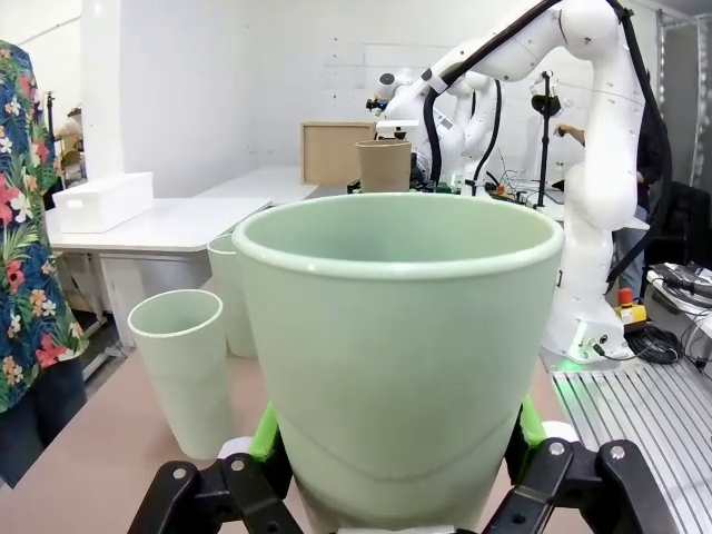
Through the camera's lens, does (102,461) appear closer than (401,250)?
No

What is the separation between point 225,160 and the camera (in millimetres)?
2805

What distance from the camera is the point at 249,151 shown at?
3.249 meters

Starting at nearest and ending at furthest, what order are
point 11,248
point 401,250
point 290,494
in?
point 401,250 → point 290,494 → point 11,248

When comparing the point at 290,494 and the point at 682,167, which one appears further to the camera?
the point at 682,167

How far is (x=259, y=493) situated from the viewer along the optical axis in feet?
0.279

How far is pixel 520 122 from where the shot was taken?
2930 mm

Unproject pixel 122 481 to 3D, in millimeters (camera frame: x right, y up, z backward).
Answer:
(-238, -211, -324)

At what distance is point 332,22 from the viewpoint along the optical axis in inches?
117.46

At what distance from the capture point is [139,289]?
6.286 feet

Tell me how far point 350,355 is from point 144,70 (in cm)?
221.6

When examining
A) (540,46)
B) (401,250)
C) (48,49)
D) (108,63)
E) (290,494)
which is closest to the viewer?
(401,250)

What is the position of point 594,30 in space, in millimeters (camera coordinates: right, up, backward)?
(395, 405, -504)

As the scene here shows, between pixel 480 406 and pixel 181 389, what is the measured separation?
31.0 cm

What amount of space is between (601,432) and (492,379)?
26.39 inches

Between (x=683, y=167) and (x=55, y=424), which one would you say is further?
(x=683, y=167)

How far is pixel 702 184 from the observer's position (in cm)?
230.9

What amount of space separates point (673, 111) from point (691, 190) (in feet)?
3.978

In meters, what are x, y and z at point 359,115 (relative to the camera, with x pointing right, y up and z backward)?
(0.020, 1.363, -3.306)

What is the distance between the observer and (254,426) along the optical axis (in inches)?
16.63

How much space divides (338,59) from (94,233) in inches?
105.76

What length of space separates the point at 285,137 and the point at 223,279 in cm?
315.8

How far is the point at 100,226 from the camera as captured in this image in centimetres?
114.6
